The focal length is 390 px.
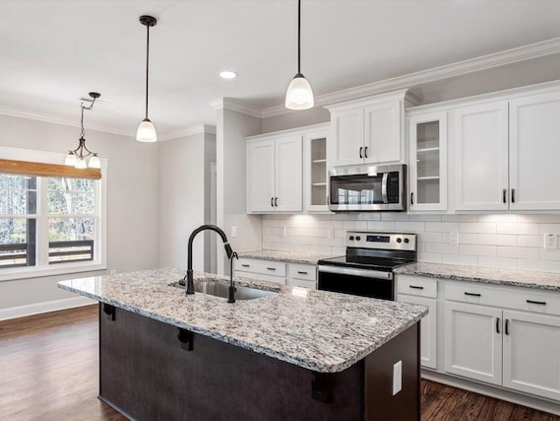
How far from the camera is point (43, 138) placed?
200 inches

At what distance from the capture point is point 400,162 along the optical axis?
3448mm

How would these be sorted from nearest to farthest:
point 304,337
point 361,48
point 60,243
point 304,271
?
point 304,337
point 361,48
point 304,271
point 60,243

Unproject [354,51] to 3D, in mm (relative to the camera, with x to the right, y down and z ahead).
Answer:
(598, -1271, 3134)

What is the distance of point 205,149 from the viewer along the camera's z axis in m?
5.79

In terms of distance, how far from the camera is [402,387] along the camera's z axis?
1806 mm

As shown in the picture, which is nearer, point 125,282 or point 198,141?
point 125,282

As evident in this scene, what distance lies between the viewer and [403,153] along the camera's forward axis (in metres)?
3.44

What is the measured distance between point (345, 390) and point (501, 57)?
2.97 m

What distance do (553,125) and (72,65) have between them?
12.6 ft

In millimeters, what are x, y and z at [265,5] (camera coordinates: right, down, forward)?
(-94, -1284, 2432)

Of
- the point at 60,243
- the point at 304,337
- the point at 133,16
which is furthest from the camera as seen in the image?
the point at 60,243

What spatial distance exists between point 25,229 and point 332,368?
515cm

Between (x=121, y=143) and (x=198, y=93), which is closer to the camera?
(x=198, y=93)

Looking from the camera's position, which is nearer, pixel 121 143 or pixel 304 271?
pixel 304 271

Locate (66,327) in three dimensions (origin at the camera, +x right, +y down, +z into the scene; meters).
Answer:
(-2.49, 1.37, 4.45)

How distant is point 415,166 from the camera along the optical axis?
11.3 feet

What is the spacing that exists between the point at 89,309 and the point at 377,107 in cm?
459

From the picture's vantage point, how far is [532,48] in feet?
9.98

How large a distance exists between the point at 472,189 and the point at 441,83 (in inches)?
42.4

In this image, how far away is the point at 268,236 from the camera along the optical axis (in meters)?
4.81

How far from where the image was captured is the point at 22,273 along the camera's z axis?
192 inches

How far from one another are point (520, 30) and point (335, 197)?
6.32 ft
